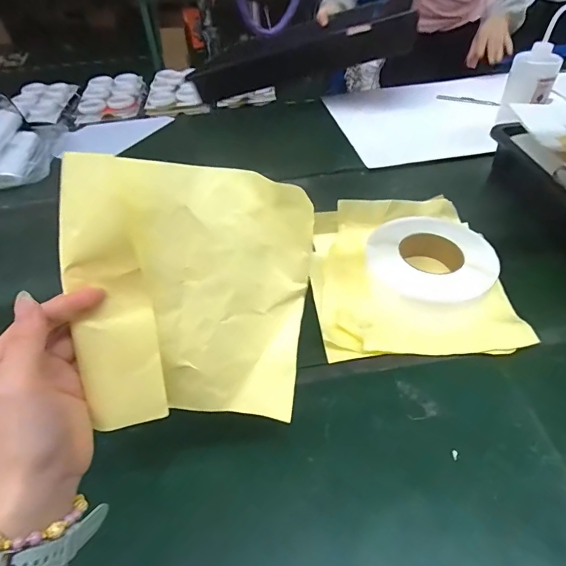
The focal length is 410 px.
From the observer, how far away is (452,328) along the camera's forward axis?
476 millimetres

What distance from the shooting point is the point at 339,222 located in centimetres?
63.6

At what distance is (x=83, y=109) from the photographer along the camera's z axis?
2281 millimetres

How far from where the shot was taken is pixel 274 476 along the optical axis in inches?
15.25

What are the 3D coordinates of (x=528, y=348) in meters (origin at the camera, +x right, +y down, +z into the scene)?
(0.266, 0.071, 0.449)

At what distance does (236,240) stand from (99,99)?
248.1 cm

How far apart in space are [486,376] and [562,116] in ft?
1.530

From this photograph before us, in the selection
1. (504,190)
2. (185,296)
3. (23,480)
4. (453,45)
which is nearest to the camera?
(23,480)

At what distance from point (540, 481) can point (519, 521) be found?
4.1cm

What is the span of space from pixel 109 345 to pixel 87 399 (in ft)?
0.145

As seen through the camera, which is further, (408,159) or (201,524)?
(408,159)

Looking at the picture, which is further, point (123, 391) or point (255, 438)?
point (255, 438)

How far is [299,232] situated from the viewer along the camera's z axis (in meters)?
0.279

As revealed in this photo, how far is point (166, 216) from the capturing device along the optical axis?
10.28 inches

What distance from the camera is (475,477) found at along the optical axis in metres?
0.374

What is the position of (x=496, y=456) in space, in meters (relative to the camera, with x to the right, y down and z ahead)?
(0.197, 0.160, 0.384)

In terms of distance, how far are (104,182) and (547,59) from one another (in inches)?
33.28

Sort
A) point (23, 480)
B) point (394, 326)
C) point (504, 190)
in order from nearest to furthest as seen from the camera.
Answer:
point (23, 480) < point (394, 326) < point (504, 190)

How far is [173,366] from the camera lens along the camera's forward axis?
0.989ft

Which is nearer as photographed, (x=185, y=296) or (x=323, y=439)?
(x=185, y=296)

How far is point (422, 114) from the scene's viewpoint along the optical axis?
2.956ft

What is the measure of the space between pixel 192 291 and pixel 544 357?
380 mm

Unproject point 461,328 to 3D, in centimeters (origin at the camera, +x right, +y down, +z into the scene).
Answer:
(20.4, 5.2, 47.5)
